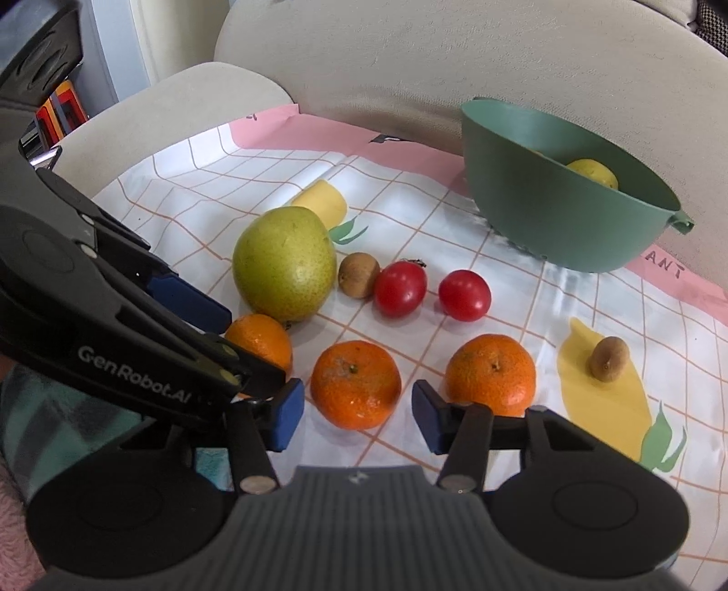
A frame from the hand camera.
Across, is the large yellow-green fruit seen at x=284, y=257 bigger than 5 inches?
A) No
B) Yes
A) No

I'd like the distance from the camera to the green bowl.
A) 7 inches
B) 2 inches
C) 4 inches
D) 3 inches
A) 7 inches

What's the 3D distance the large yellow-green fruit seen at x=284, y=257 to the yellow fruit seen at x=322, y=197?
A) 5 inches
B) 9 inches
A) 5 inches

As seen in the photo, which lies farther from the camera: the large yellow-green fruit seen at x=284, y=257 or the yellow fruit seen at x=322, y=197?
A) the large yellow-green fruit
B) the yellow fruit
B) the yellow fruit

